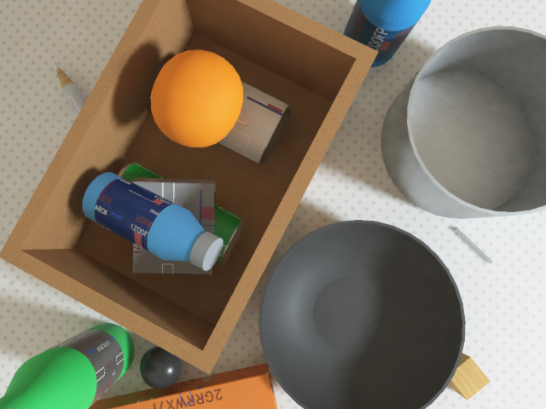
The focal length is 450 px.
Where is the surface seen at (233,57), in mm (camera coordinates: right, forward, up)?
(-45, 505, 164)

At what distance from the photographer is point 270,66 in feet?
1.611

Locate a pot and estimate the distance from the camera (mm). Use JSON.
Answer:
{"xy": [495, 127], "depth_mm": 507}

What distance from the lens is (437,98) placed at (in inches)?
19.99

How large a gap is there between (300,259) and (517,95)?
293mm

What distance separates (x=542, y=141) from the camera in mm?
494

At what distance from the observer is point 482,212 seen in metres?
0.410

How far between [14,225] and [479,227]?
1.653 ft

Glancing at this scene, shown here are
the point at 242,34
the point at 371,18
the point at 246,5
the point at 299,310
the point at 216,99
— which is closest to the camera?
the point at 216,99

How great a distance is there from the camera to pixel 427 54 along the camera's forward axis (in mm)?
516

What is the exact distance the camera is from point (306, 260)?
0.472 meters

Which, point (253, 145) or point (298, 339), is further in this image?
point (298, 339)

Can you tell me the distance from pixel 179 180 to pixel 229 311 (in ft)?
0.462

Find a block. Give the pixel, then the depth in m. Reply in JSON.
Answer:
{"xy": [468, 377], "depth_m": 0.457}

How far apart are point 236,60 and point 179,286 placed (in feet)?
0.844

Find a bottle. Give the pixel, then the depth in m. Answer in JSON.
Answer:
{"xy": [150, 221], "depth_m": 0.370}

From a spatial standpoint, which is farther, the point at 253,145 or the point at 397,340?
the point at 397,340

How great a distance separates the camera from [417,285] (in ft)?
1.557

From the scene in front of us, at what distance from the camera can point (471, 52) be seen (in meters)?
0.466

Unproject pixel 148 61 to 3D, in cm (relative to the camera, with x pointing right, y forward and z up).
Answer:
(-11.8, 42.5, 13.6)
